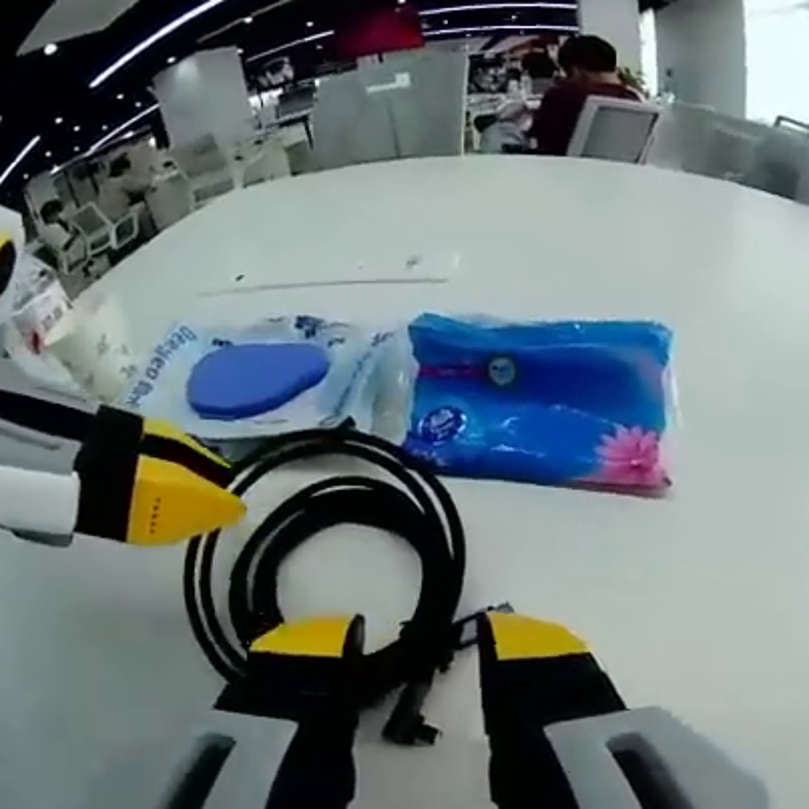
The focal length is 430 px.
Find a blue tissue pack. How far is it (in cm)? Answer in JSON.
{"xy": [561, 404], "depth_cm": 20.2}
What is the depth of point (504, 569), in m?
0.169
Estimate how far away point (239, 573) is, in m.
0.174
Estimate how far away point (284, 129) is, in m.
3.005
